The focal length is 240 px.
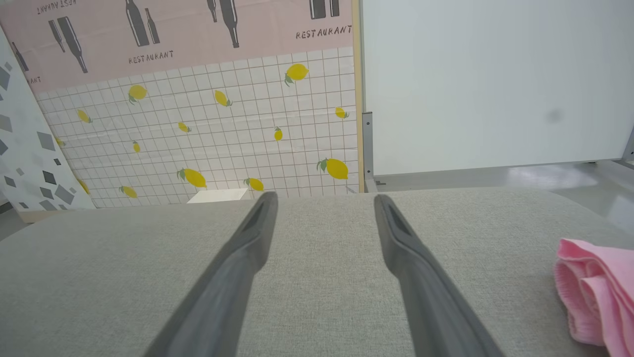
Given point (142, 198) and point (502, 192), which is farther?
point (142, 198)

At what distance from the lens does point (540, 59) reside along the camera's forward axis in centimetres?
84.6

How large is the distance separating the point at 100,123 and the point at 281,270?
3.561 ft

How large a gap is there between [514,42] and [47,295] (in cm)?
131.2

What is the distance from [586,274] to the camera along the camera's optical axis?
187 mm

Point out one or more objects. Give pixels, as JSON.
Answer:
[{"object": "garment", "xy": [592, 292]}]

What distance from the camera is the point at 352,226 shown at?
340mm

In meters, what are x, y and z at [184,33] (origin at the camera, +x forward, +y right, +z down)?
(0.771, -0.425, -0.463)

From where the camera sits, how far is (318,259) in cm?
28.7

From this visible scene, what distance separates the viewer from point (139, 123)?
917 mm

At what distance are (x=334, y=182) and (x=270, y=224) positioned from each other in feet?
2.843

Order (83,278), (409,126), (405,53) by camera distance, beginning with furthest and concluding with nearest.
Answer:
(409,126)
(405,53)
(83,278)

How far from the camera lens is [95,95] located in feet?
2.893

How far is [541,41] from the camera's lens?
32.33 inches

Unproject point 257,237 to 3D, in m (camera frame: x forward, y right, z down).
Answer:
(0.083, -0.020, 0.021)

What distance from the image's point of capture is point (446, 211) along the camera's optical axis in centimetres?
35.4

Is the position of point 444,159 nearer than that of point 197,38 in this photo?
No

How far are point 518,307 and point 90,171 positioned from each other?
4.693ft
